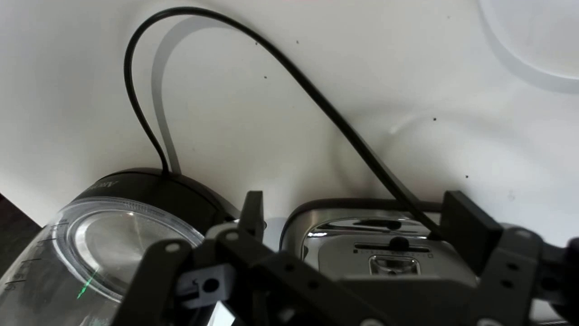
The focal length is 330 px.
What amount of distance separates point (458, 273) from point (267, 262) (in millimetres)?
195

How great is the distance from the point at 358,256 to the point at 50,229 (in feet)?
0.84

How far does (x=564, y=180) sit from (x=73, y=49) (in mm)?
391

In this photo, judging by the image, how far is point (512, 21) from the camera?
0.19m

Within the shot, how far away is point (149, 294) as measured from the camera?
88 mm

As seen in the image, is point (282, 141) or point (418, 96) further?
point (282, 141)

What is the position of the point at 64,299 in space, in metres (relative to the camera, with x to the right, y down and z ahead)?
(-0.216, 0.129, 0.317)

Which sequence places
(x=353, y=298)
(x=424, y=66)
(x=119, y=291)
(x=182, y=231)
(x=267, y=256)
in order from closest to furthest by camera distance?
(x=353, y=298)
(x=267, y=256)
(x=424, y=66)
(x=182, y=231)
(x=119, y=291)

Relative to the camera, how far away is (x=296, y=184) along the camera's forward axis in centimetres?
29.8

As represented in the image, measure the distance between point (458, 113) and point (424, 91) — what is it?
31 millimetres

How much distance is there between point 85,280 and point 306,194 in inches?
9.11

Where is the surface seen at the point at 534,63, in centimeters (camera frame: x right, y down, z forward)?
(14.9, -6.2, 20.4)

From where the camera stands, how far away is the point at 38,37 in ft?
0.81

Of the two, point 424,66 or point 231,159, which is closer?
point 424,66

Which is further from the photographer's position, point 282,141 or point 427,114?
point 282,141

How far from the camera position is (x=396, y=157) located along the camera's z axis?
0.874 ft

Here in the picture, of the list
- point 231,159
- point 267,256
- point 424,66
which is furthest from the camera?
point 231,159

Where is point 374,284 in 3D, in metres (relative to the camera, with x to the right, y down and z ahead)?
(0.024, 0.034, 0.094)

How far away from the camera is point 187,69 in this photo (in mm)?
247

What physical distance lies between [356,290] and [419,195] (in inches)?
8.43

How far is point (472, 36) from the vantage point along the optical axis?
20.5cm

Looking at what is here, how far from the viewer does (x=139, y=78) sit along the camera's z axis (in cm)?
25.7

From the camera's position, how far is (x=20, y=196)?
35.8 cm
